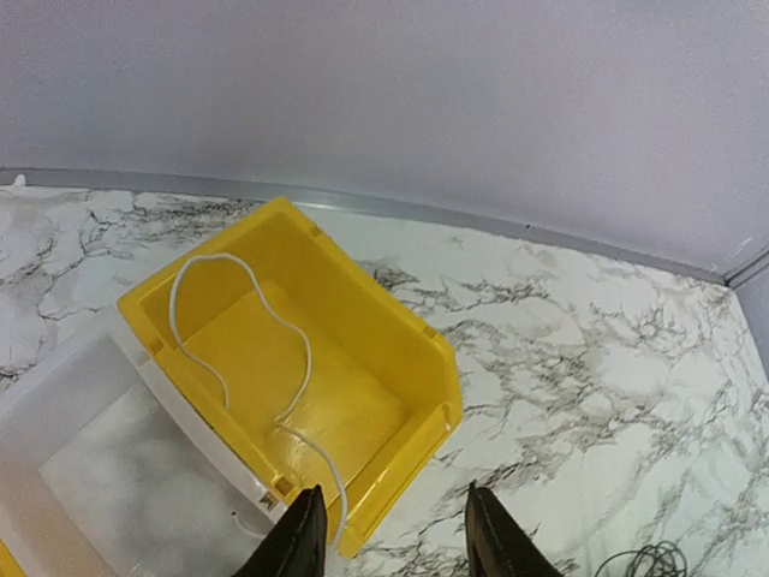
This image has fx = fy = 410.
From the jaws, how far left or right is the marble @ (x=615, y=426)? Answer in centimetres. Right: 21.2 cm
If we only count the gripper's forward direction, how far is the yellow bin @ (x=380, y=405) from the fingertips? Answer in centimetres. Around 15.5 cm
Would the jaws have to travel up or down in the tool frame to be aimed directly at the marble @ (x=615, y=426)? Down
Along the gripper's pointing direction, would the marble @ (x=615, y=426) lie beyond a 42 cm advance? No
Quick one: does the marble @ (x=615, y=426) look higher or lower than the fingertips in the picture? Higher
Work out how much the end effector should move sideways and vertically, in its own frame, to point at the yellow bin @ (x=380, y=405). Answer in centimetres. Left: 1.0 cm, down: 9.5 cm
